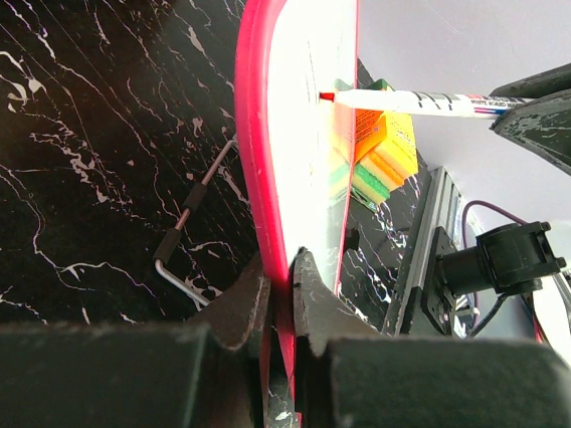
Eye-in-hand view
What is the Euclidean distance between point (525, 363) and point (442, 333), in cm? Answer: 54 centimetres.
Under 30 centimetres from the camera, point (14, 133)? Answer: Yes.
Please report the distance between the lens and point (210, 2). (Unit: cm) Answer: 42 centimetres.
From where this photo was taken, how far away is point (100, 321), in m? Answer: 0.22 metres.
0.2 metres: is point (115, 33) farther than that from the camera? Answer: Yes.
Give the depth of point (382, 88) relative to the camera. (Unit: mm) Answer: 527 millimetres.
